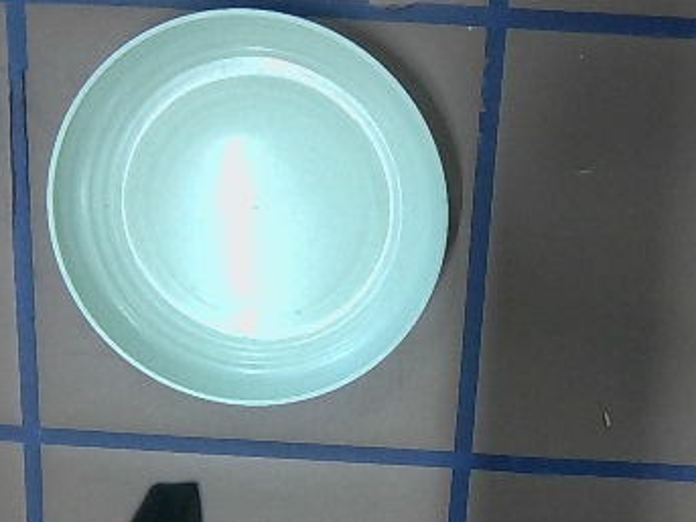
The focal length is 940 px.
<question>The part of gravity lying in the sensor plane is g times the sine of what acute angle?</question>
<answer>10°</answer>
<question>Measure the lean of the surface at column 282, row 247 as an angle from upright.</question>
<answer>90°</answer>
